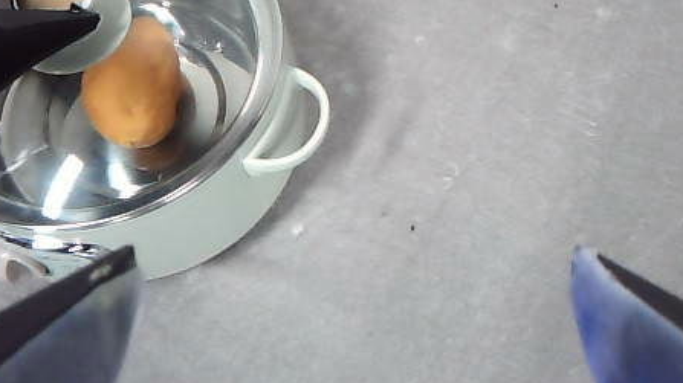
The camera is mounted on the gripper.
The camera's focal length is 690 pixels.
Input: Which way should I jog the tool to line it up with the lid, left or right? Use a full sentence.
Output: Compared with the jaws, the lid is off to the left.
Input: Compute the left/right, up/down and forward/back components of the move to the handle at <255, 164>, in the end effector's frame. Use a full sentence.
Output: The hand-frame displacement from the fingertips to the handle at <255, 164> is 6.1 centimetres left, 9.6 centimetres down and 26.4 centimetres forward.
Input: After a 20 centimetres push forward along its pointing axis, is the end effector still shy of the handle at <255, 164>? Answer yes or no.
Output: Yes
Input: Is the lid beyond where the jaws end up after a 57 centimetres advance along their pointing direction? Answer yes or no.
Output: No
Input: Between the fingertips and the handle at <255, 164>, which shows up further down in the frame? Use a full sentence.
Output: In the frame, the fingertips appear further down.
